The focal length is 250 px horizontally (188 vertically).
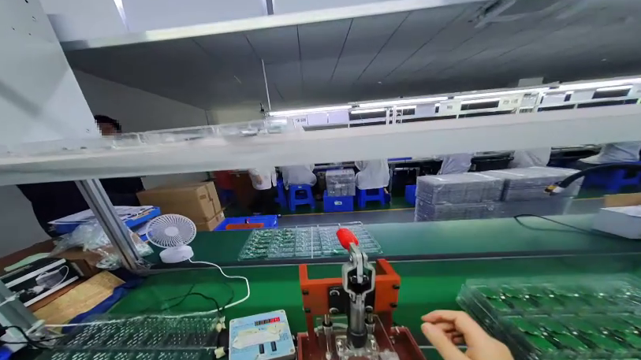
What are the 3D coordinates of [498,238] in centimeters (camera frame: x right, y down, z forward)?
(79.3, 35.4, 114.2)

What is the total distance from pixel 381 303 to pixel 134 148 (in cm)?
42.6

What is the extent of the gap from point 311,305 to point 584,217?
145.5cm

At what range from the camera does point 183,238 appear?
32.88 inches

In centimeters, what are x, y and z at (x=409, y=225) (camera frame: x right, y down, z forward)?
(43.0, 30.1, 121.4)

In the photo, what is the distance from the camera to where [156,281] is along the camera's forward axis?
0.759m

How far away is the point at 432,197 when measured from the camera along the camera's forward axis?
2290mm

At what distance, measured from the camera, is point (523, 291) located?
515mm

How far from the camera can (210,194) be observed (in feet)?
7.594

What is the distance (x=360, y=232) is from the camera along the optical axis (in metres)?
0.997

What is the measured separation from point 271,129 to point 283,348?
485mm

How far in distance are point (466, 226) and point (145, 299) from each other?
1.341 m

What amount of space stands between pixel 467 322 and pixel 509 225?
1164mm

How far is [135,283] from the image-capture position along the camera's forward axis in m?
0.722

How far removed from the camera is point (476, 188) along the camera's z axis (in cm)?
230.6

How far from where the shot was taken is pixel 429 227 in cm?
119.8

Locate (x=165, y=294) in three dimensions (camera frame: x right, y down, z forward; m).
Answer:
(-0.489, 0.475, 0.656)
